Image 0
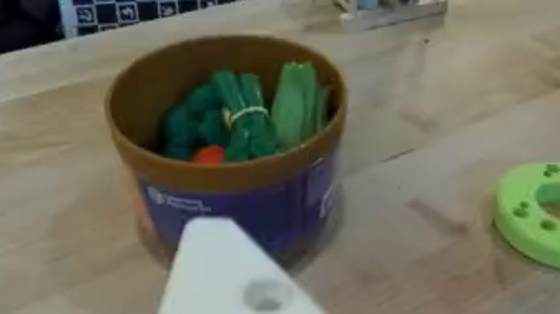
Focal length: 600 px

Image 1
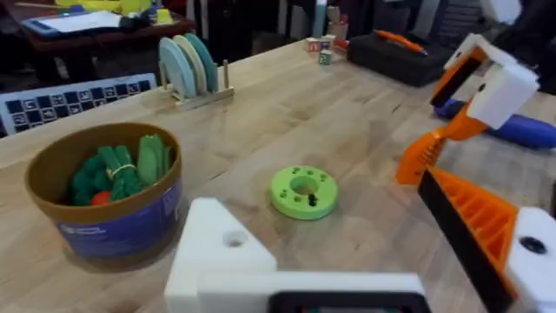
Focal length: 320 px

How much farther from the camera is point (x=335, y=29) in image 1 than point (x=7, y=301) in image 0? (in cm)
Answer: 58.0 cm
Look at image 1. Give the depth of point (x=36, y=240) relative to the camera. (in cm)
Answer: 34.3 cm
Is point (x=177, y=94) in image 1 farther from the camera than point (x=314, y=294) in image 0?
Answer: Yes
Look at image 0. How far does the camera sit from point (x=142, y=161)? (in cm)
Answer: 31.4 cm
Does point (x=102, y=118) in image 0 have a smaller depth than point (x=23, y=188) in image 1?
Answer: No
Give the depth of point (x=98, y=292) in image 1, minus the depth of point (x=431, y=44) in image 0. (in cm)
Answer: -29.7 cm
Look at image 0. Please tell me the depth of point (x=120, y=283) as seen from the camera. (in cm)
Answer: 37.1 cm
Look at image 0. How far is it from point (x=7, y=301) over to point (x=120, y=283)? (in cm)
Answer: 6.1 cm
